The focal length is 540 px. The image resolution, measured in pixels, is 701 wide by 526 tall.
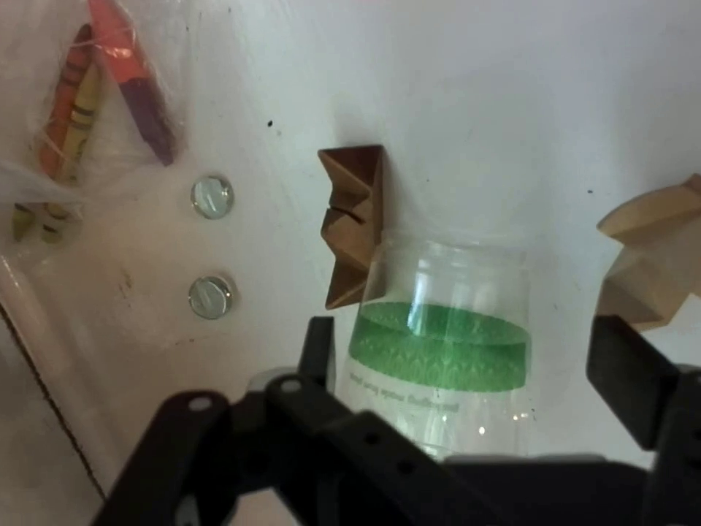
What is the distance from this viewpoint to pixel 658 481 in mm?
78

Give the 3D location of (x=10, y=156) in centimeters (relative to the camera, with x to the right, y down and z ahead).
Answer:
(-10.0, -3.1, 16.2)

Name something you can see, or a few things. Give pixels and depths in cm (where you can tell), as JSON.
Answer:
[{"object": "folded brown strip", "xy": [356, 223], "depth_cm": 20.4}, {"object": "clear cup", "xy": [440, 348]}]

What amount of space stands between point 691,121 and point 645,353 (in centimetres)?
9.8

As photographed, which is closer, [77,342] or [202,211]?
[202,211]

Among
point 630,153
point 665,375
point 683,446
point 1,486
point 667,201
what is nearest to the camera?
point 683,446

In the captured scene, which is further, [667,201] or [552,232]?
[552,232]

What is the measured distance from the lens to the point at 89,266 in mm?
257

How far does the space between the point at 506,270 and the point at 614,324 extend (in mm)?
65

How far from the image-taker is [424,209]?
21.1 centimetres

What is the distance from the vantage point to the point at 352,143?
0.694 ft

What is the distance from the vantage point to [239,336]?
0.248 meters

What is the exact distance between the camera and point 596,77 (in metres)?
0.186

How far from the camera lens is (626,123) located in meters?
0.187

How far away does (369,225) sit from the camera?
0.203 m

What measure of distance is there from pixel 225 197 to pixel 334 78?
0.067 metres

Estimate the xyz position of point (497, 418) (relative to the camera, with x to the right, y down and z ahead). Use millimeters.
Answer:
(63, 67, 228)

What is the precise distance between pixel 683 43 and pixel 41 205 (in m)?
0.264
